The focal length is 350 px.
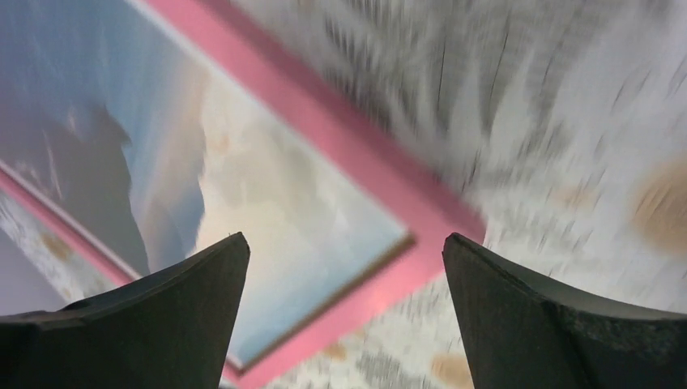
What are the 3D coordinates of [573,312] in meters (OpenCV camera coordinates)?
(0.043, 0.022, 0.066)

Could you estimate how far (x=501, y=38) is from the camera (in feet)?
0.431

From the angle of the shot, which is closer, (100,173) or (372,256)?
(372,256)

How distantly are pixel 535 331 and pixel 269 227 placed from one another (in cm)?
18.1

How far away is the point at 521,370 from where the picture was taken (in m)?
0.083

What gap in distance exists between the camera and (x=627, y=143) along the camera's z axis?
0.132m

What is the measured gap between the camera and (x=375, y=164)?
17.1cm

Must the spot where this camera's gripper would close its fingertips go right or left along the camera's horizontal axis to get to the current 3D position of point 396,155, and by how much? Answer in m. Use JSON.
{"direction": "right", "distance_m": 0.025}

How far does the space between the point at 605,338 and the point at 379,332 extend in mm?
214

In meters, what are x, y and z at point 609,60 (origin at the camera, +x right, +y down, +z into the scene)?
(0.092, -0.048, 0.122)

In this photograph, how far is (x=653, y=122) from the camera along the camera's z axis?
125mm

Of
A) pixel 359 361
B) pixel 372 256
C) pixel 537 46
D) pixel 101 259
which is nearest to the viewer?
pixel 537 46

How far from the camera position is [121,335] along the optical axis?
0.220 ft

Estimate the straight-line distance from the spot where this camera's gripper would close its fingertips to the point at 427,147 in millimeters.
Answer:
60

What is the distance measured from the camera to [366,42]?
0.153m

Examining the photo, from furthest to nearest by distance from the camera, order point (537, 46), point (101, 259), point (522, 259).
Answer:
point (101, 259)
point (522, 259)
point (537, 46)

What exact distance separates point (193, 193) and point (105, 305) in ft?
0.602

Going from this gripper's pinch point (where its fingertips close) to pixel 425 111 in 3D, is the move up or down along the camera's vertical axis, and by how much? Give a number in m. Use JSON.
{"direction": "up", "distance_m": 0.058}

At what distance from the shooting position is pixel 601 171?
141 millimetres

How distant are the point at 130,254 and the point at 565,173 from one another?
0.371m

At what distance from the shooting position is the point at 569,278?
170 millimetres

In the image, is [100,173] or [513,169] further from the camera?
[100,173]

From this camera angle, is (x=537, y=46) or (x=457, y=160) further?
(x=457, y=160)

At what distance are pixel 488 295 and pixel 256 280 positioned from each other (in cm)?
20.8

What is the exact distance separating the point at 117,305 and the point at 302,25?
5.41 inches

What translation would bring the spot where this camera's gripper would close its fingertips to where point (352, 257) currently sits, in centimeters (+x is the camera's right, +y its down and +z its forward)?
(0.4, 1.8, 7.0)

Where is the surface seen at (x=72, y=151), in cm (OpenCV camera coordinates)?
(-23.2, -3.9, 29.3)
